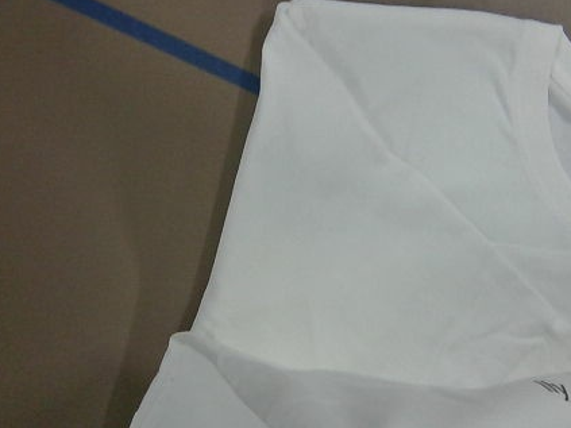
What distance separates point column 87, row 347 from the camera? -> The camera is 33.8 cm from point column 87, row 347.
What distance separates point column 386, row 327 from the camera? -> The camera is 37.4 cm from point column 386, row 327.
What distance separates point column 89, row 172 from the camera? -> The camera is 33.8 cm from point column 89, row 172.
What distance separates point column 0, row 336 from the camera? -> The camera is 32.8 cm from point column 0, row 336.
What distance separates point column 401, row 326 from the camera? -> The camera is 37.5 cm from point column 401, row 326.
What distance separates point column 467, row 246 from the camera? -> The camera is 38.2 cm from point column 467, row 246.
